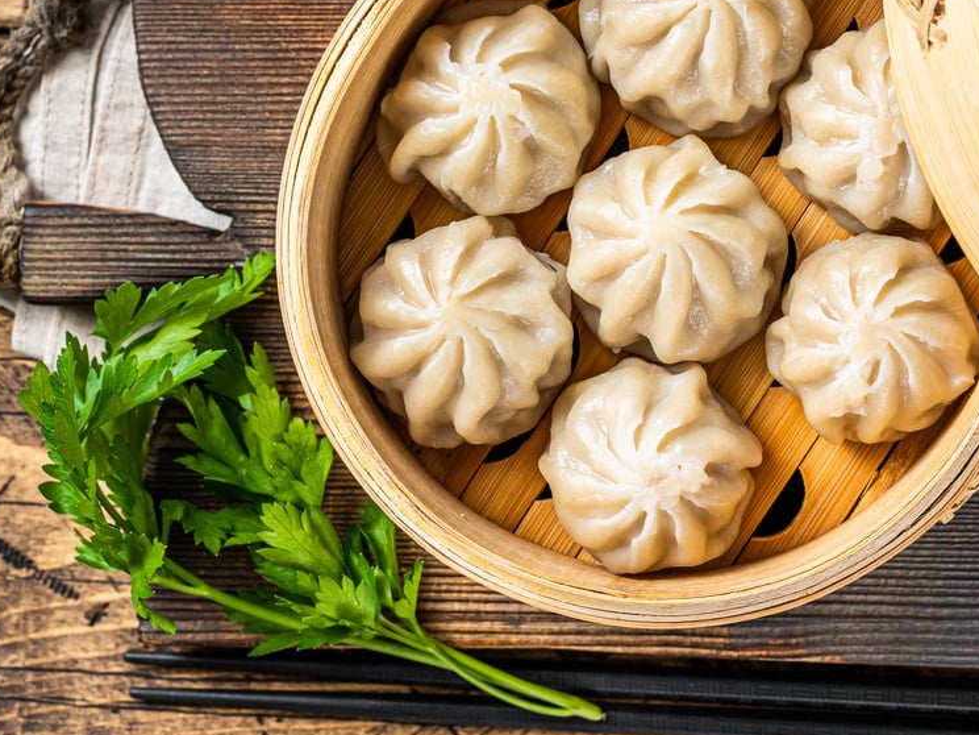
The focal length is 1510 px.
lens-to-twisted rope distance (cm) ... 38.2
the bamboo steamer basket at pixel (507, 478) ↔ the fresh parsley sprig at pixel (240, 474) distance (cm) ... 5.8
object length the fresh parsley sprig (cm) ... 14.2
